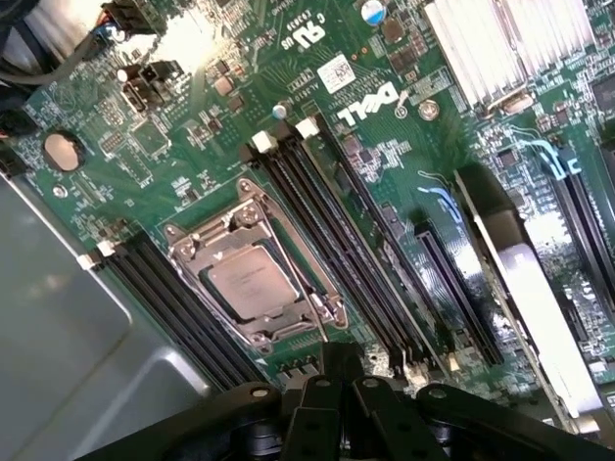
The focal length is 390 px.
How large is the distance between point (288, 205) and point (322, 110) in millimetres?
51

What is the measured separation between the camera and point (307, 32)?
160mm

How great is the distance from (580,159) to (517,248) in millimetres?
82

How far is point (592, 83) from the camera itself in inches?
5.80

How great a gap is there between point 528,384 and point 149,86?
258mm

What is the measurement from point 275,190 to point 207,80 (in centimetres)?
6.0

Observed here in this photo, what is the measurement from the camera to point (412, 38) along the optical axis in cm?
15.2

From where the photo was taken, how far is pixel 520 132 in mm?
160

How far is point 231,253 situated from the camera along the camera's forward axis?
212mm

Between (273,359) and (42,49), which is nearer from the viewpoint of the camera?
(42,49)

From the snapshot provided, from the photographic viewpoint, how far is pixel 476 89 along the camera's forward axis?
0.148 metres

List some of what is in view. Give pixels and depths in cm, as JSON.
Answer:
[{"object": "motherboard", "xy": [388, 152], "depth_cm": 17.6}, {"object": "socket", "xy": [254, 277], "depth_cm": 21.3}]

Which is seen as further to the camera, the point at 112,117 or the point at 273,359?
the point at 273,359

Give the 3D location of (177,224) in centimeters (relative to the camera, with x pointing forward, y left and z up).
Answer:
(21.9, 7.4, 0.3)

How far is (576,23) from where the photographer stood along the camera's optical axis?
0.435ft

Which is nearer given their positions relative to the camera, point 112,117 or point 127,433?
point 112,117

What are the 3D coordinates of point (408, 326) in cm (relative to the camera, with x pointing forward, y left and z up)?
(21.4, -5.7, -5.4)

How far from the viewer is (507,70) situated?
0.470ft
